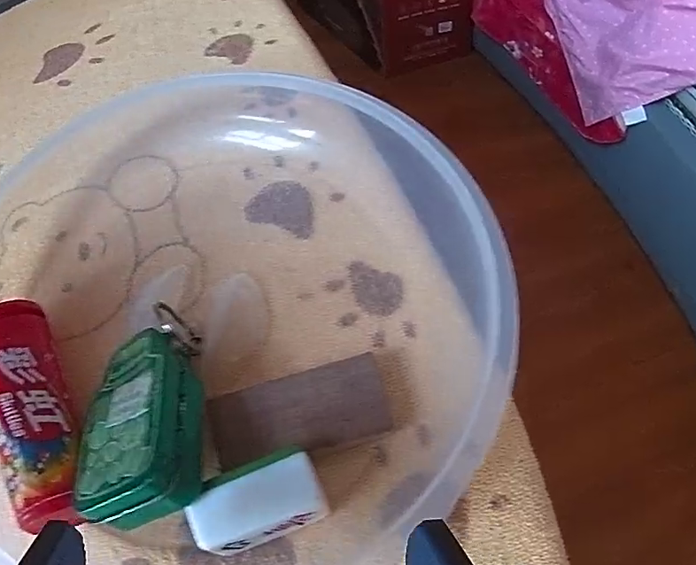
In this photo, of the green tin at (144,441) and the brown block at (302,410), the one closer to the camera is the green tin.
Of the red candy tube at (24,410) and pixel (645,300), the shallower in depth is the red candy tube at (24,410).
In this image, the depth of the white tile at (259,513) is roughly 14.3 cm.
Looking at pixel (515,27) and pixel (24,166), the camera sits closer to pixel (24,166).
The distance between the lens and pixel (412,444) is 18.0 cm.
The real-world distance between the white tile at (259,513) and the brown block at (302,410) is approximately 3.9 cm.
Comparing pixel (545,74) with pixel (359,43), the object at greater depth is pixel (359,43).
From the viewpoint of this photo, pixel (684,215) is 87.8 cm away.
